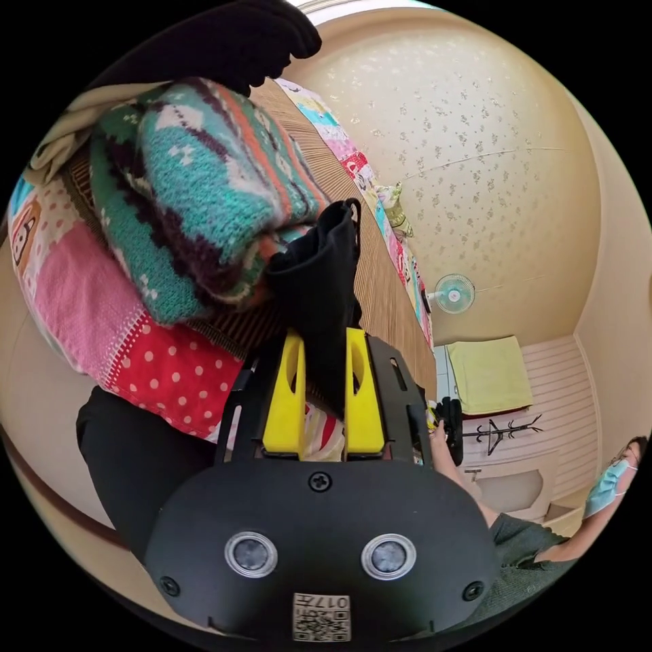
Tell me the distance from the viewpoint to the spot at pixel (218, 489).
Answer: 40 millimetres
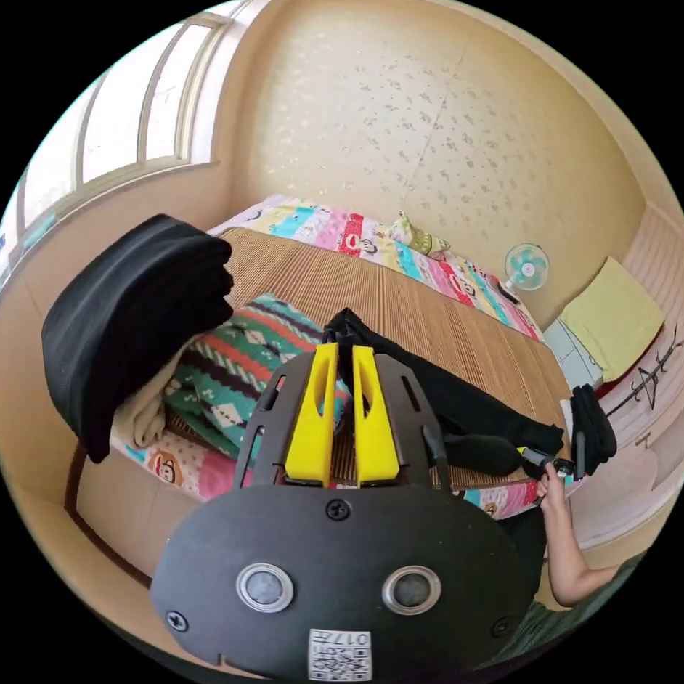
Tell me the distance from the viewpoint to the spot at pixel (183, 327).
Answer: 340 millimetres
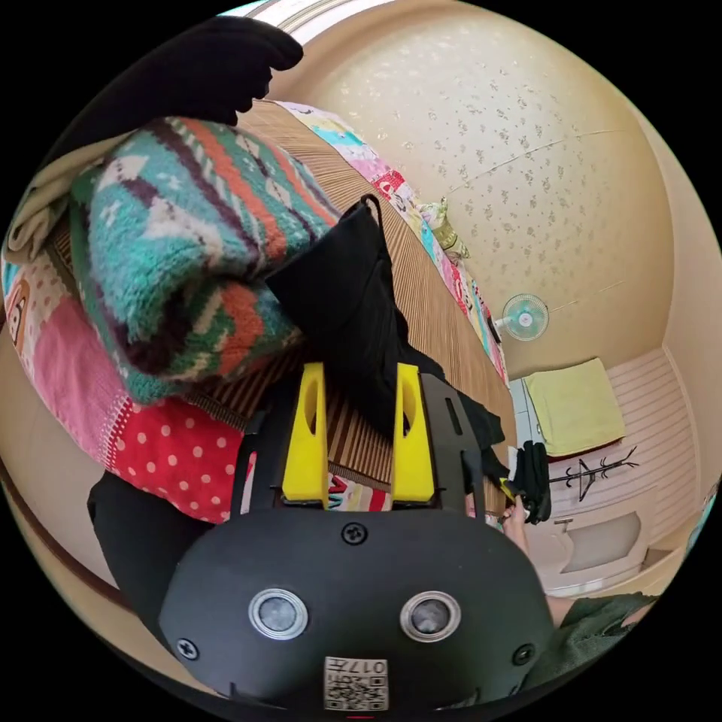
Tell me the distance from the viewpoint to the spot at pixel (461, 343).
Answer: 896 millimetres
